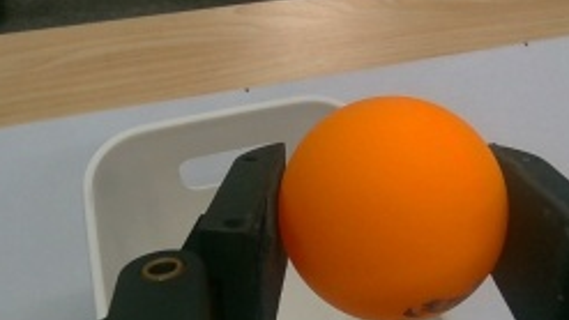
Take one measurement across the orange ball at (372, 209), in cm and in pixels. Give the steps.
Actual size ≈ 4.0 cm
Edge pixels: (279, 209), (505, 209)
Apparent size = 505 − 279 = 226 px
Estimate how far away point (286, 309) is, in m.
0.24
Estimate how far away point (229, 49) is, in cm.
35.6
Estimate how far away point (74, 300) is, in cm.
23.3
